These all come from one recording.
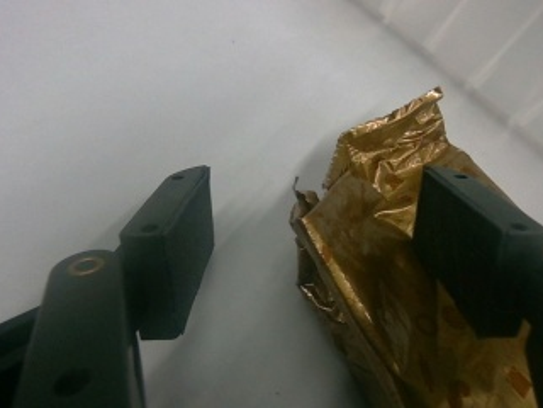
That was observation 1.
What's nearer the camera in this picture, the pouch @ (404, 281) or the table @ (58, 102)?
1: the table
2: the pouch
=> 2
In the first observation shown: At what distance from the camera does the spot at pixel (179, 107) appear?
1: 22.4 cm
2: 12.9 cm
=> 2
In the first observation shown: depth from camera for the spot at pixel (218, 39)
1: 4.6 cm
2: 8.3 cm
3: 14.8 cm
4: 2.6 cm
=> 3
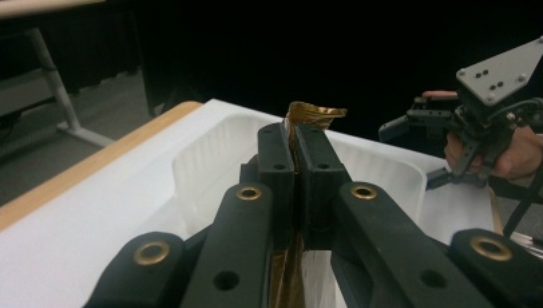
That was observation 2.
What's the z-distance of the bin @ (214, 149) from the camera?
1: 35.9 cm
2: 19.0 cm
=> 1
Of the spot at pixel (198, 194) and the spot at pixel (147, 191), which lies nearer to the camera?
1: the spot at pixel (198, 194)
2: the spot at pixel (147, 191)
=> 1
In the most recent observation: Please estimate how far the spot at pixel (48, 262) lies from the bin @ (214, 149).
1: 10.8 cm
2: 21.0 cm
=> 2
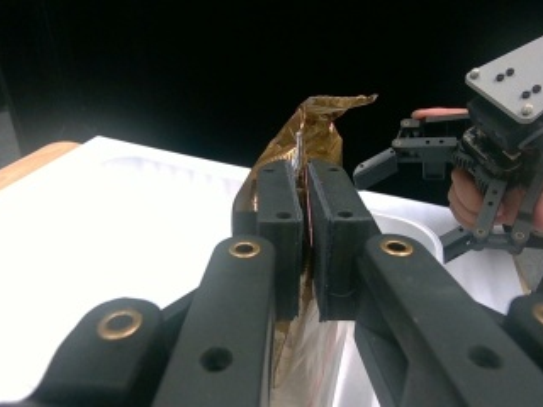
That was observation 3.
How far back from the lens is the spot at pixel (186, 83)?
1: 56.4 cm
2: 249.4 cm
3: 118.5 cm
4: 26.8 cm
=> 3
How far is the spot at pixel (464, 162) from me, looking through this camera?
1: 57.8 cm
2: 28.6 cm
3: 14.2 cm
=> 2
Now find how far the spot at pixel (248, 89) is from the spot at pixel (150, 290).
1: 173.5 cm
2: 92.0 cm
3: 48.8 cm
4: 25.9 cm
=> 2
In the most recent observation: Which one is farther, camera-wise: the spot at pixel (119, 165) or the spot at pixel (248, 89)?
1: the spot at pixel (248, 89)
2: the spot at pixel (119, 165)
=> 1
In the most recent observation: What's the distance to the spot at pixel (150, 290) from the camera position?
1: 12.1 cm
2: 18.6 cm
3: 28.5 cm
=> 3
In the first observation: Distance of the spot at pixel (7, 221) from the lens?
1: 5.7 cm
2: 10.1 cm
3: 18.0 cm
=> 2
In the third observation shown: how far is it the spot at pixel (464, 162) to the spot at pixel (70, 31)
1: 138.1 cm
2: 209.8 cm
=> 1
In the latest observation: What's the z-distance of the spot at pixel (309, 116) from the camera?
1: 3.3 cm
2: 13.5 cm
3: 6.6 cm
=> 2
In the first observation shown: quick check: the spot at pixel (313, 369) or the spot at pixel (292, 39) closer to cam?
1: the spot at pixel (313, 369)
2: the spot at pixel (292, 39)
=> 1
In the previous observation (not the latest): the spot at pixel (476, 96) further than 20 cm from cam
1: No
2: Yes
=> 2
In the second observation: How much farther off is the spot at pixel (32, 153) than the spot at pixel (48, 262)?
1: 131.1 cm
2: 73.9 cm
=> 1
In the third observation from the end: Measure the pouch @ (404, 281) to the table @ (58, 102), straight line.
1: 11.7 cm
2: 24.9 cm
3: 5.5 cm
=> 1
